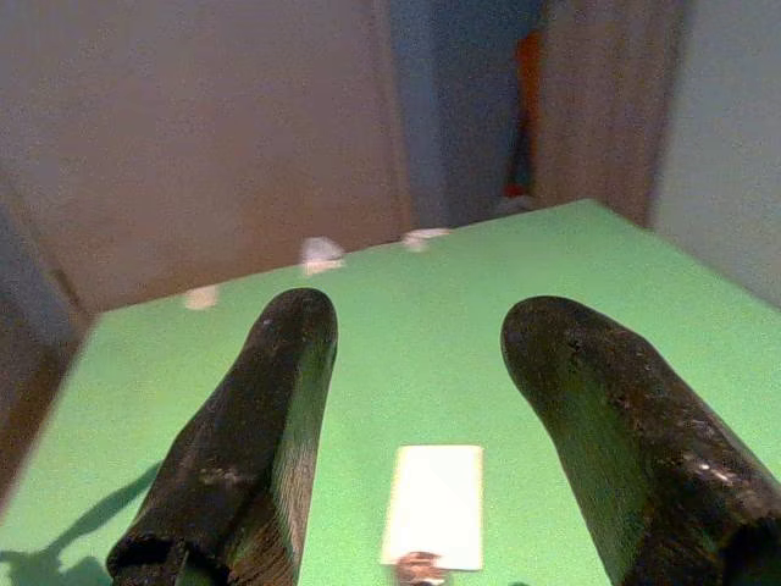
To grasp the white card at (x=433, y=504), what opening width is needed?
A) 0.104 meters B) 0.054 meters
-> B
